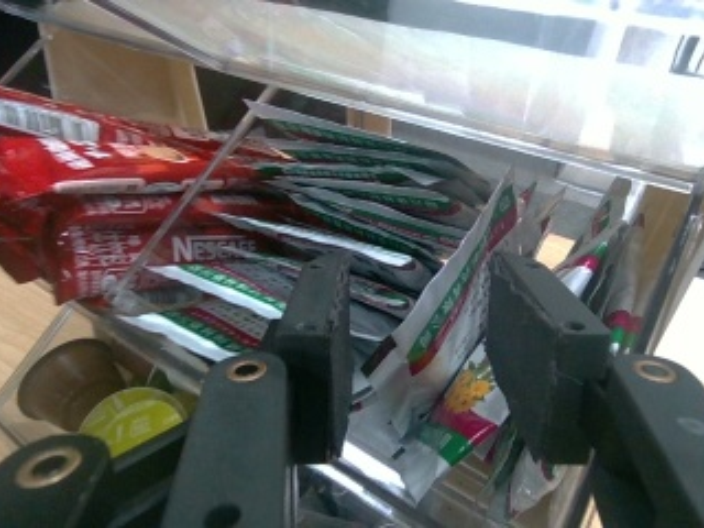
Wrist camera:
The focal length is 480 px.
camera to the green-white sachet located at (454,320) distance pls
A rough figure will do. Write numbers in words. -> one hundred eighteen millimetres
Farther one, the surface at (375,445) or the surface at (95,166)? -> the surface at (95,166)
How far back from the lens is the surface at (249,276)? A rough figure will do. Write numbers in words. -> one hundred forty-nine millimetres
Depth estimate for the surface at (421,445), please. A rough figure will do. Write numbers in words. -> one hundred five millimetres
